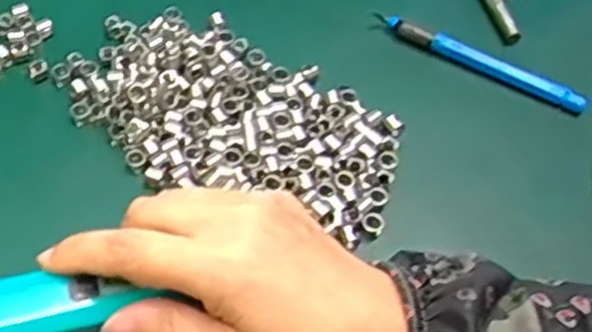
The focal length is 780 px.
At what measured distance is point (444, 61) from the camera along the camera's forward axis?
1.515 feet

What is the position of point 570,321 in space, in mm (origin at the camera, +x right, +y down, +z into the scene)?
(103, 59, 306)

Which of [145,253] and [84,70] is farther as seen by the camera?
[84,70]

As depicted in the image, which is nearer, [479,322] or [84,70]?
[479,322]

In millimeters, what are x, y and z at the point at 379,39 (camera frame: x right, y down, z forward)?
(49, -76, 476)

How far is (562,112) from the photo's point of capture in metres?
0.451

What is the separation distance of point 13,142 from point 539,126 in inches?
11.50

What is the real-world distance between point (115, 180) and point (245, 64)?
10.1cm

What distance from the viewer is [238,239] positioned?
28.0cm

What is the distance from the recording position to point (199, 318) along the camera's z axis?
0.286 meters

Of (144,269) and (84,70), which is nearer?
(144,269)

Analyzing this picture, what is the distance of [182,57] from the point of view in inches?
16.69

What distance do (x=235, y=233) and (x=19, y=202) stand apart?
0.155 m

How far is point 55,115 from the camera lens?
1.341 feet

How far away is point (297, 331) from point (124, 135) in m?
0.172

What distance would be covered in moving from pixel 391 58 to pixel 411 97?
0.087 ft

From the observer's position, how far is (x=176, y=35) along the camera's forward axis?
0.433 metres

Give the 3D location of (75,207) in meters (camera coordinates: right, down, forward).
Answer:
(-0.112, 0.021, 0.383)

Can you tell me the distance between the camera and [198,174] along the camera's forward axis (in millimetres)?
393

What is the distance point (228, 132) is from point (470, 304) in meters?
0.164

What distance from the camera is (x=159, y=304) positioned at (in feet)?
0.948
